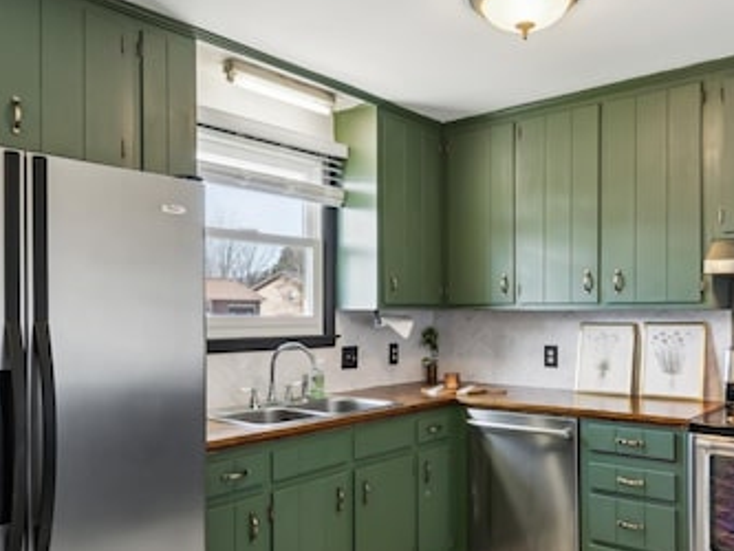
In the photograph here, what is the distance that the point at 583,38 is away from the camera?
9.22 ft

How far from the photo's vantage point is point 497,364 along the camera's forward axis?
159 inches

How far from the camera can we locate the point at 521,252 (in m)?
3.69

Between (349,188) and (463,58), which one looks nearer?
(463,58)

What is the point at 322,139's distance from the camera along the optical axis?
362 cm

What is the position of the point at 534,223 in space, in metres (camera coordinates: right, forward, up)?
(0.89, 3.65, 0.27)

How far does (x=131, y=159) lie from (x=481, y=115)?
80.3 inches

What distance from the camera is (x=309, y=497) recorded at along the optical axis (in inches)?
109

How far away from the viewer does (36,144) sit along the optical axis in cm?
232

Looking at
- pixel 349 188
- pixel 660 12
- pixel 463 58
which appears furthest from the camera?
pixel 349 188

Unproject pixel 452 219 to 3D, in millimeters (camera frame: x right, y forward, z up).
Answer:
(503, 4014, 316)

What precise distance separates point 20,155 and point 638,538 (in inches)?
105

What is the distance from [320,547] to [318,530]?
0.08 m

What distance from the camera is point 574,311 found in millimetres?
3687

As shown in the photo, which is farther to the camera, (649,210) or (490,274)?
(490,274)

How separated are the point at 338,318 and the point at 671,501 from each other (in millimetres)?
1874

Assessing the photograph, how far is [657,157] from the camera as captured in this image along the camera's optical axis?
3220 millimetres

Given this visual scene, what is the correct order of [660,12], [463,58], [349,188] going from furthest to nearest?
1. [349,188]
2. [463,58]
3. [660,12]

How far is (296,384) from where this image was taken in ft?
11.3

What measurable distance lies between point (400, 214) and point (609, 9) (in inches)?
60.5

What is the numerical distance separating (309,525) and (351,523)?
254 millimetres

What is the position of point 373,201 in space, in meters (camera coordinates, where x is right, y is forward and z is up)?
(0.04, 3.63, 0.37)

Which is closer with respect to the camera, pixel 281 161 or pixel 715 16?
pixel 715 16
